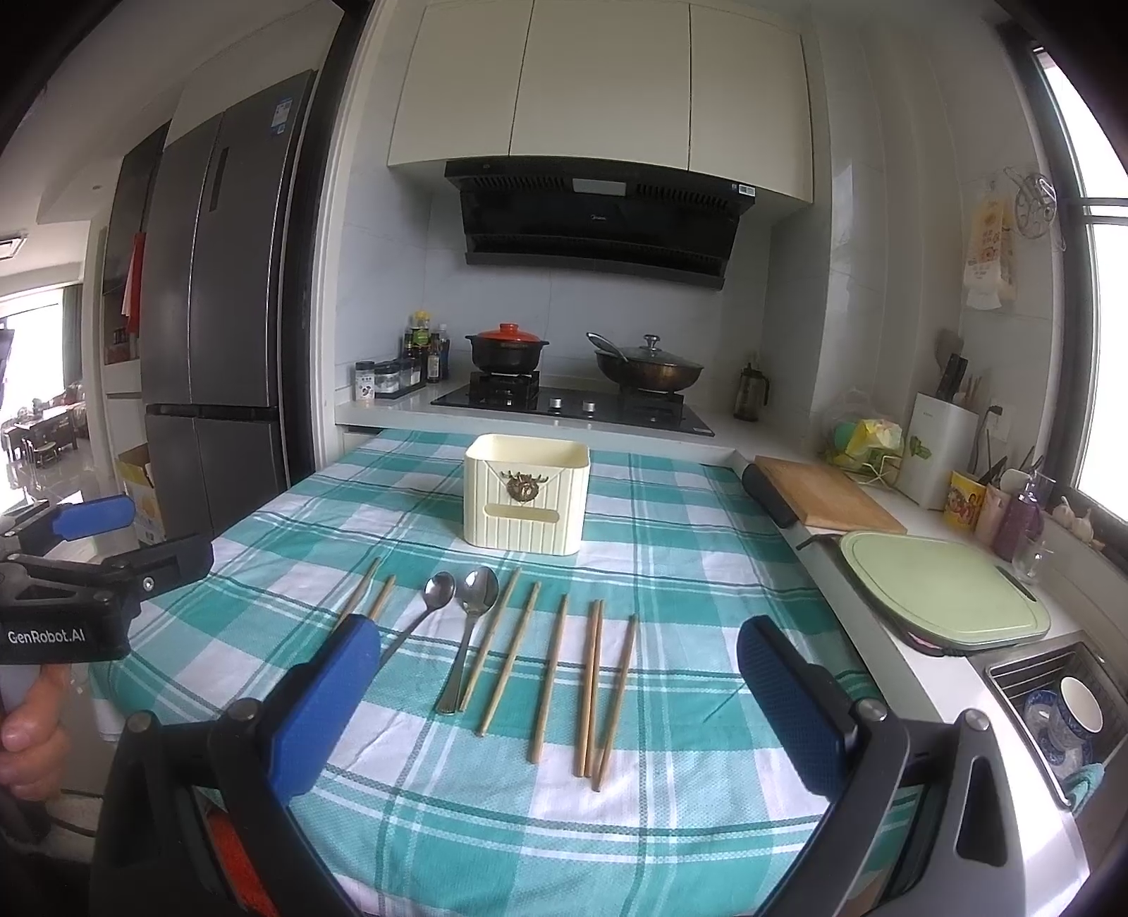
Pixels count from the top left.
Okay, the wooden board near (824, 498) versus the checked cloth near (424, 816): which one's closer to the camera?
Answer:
The checked cloth is nearer the lens.
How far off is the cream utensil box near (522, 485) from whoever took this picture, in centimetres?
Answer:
Approximately 54.0 centimetres.
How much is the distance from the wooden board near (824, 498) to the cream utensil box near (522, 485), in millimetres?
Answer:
Around 515 millimetres, point to point.
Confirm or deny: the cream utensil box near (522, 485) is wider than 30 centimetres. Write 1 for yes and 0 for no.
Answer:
0
